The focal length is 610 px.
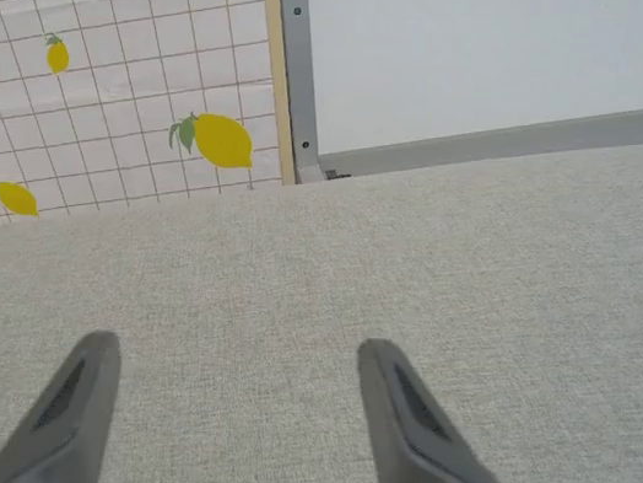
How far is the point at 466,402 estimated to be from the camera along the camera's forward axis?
9.15 inches

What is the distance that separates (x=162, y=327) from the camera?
270mm

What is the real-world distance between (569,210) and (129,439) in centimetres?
26.6

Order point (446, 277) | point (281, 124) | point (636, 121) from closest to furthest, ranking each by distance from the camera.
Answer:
point (446, 277) < point (281, 124) < point (636, 121)

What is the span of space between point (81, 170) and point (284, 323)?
702 millimetres

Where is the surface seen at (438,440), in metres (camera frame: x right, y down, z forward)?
(0.016, 0.027, 0.084)

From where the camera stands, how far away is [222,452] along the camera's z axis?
20.9 centimetres

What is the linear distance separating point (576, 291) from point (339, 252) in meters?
0.109

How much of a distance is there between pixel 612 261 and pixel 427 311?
100 mm

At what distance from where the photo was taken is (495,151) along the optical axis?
3.730 feet

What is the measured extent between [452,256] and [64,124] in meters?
0.690

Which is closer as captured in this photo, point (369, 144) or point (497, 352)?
point (497, 352)

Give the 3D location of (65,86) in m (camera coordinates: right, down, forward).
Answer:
(-0.349, -0.214, 0.802)

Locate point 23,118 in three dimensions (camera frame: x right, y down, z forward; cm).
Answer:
(-41.8, -17.6, 81.4)

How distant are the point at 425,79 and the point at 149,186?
1.574 ft

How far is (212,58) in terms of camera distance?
0.816 metres

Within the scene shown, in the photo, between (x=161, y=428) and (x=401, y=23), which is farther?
(x=401, y=23)

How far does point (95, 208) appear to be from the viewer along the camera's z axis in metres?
0.900

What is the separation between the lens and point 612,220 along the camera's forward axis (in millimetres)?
348

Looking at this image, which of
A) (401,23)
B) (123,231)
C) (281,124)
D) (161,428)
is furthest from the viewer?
(401,23)

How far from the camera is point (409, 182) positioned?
39.8 cm

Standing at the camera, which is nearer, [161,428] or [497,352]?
[161,428]

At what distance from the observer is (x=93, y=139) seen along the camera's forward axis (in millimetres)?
847
